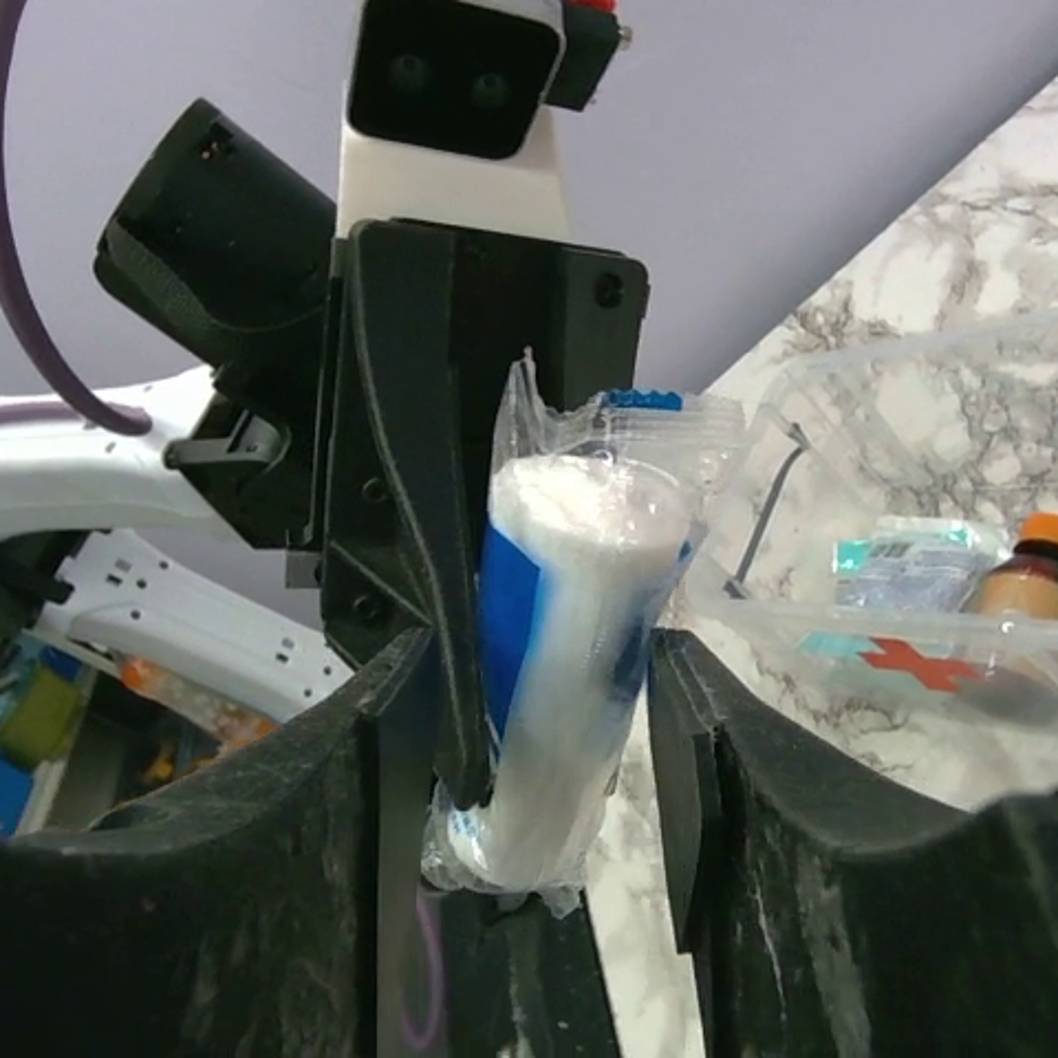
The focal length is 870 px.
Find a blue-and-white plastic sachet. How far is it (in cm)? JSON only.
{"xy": [602, 486], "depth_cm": 13.2}
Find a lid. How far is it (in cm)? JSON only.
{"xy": [1048, 527], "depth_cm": 42.4}
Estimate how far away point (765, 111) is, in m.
0.686
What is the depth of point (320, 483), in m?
0.219
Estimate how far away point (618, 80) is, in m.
0.655
